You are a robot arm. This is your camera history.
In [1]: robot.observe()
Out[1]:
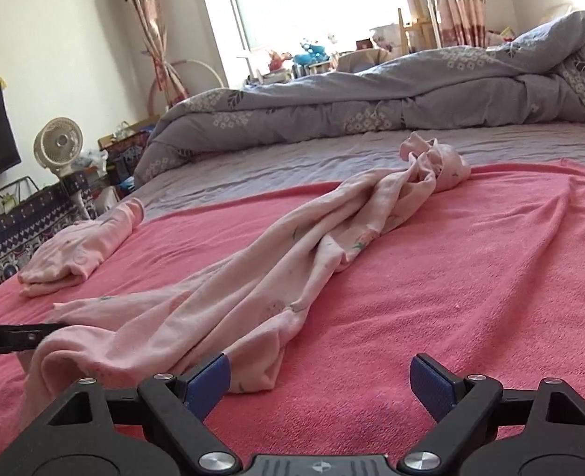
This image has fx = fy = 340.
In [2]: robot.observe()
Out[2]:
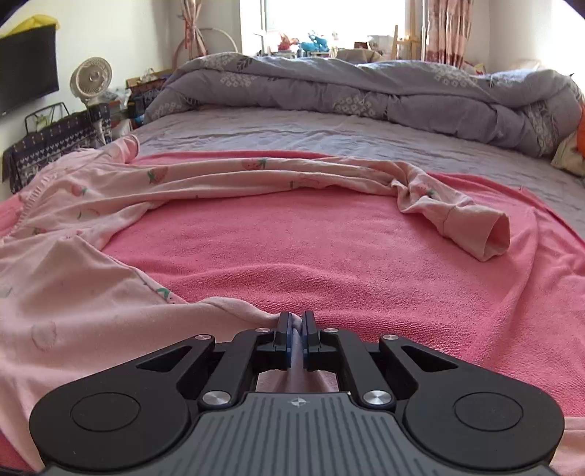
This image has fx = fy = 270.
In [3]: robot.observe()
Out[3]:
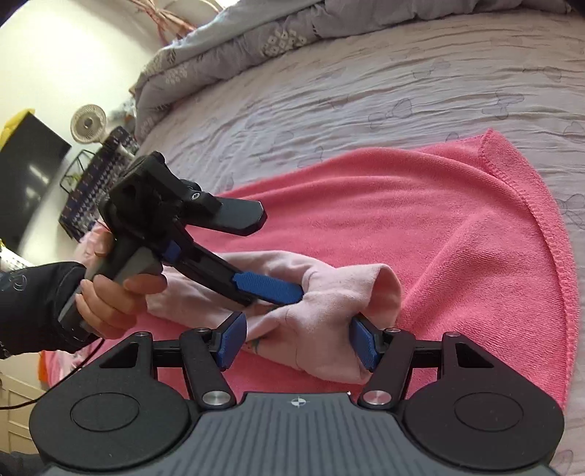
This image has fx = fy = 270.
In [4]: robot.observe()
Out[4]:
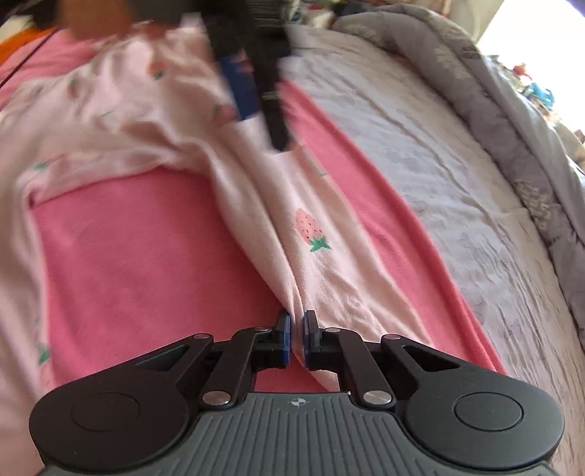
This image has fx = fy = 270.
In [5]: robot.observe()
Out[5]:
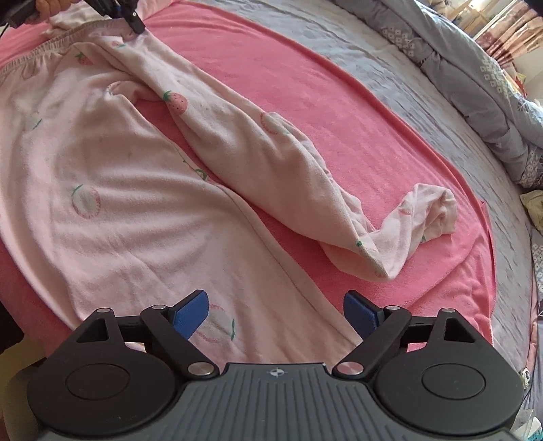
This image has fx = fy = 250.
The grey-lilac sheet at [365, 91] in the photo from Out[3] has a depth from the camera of thirty centimetres.
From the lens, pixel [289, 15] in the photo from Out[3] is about forty-five centimetres away.
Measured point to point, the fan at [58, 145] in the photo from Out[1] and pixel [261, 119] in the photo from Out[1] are one hundred thirteen centimetres apart.
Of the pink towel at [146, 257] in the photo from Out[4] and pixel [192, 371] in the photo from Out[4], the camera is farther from the pink towel at [146, 257] in the photo from Out[4].
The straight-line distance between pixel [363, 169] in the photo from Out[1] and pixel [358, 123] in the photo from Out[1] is thirty-seven centimetres.
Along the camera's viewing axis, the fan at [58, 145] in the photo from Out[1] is one hundred forty-one centimetres out.
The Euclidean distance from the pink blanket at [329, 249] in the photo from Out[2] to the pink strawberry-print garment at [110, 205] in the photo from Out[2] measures twenty-seven centimetres.
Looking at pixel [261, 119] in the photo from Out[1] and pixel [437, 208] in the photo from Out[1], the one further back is pixel [261, 119] in the photo from Out[1].
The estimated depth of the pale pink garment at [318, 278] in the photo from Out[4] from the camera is sixteen centimetres.
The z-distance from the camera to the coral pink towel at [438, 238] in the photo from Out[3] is seventeen centimetres.
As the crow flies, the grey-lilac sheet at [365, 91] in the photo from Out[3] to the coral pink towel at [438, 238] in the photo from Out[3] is twenty-three centimetres.
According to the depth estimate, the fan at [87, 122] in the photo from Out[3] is one hundred seventeen centimetres from the camera.
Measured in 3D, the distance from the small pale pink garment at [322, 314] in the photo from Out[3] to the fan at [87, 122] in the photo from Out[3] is one hundred eighty-six centimetres.
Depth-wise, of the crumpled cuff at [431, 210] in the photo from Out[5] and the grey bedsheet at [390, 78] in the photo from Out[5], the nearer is the crumpled cuff.
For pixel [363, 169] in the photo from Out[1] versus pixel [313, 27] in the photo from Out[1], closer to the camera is pixel [363, 169] in the photo from Out[1].
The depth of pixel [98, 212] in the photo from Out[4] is fifteen centimetres.
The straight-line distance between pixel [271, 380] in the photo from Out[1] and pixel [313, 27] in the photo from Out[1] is three hundred twenty centimetres.
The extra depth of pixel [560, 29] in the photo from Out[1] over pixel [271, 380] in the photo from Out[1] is forty-four centimetres.
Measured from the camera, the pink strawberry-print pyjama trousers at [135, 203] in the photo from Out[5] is seventeen centimetres away.
